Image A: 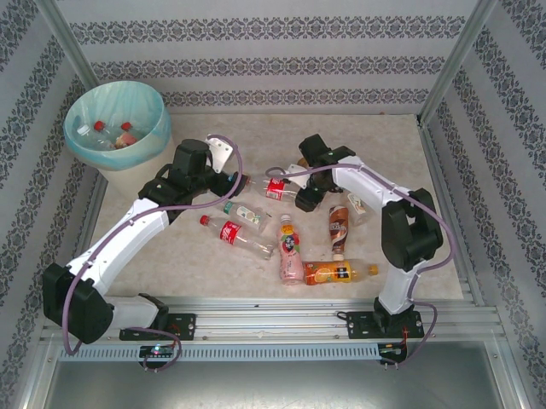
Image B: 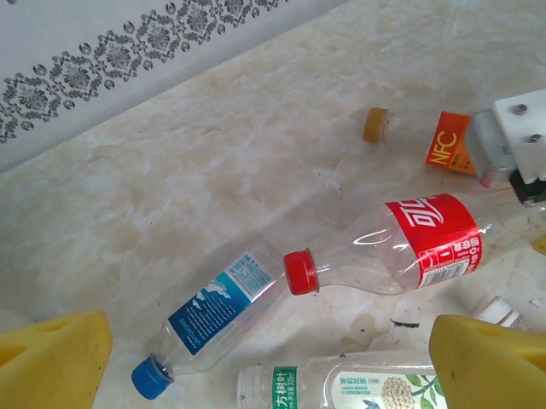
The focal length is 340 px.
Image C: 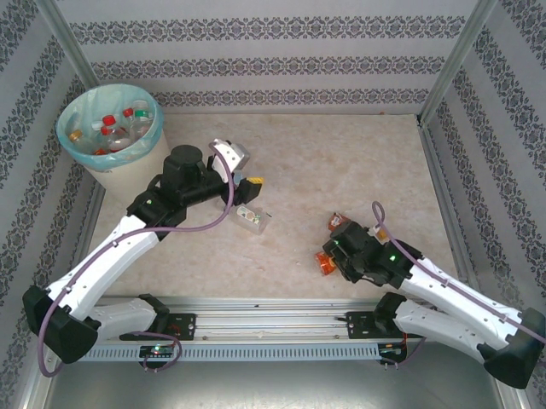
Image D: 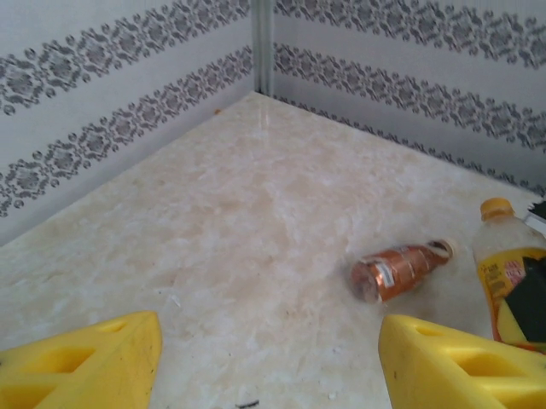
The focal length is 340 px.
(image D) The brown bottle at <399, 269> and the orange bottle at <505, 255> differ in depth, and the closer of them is the orange bottle.
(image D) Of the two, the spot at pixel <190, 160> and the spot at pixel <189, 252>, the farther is the spot at pixel <190, 160>.
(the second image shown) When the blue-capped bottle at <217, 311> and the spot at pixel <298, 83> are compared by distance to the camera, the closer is the blue-capped bottle at <217, 311>.
